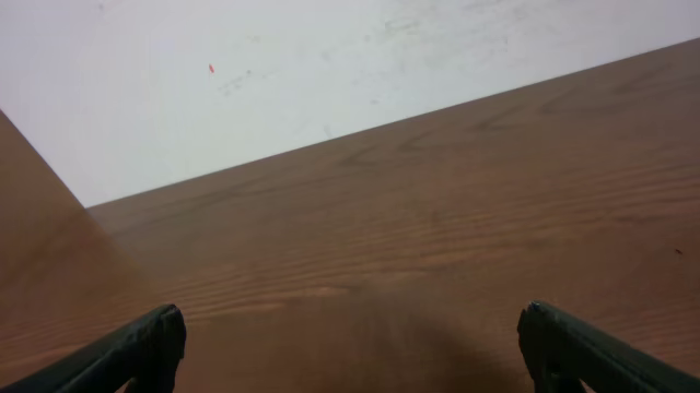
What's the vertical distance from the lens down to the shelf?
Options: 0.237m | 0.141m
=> 0.237m
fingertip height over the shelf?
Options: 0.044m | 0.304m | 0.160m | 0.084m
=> 0.160m
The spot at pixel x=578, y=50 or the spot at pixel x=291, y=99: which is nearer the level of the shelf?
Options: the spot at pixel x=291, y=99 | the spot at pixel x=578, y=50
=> the spot at pixel x=578, y=50
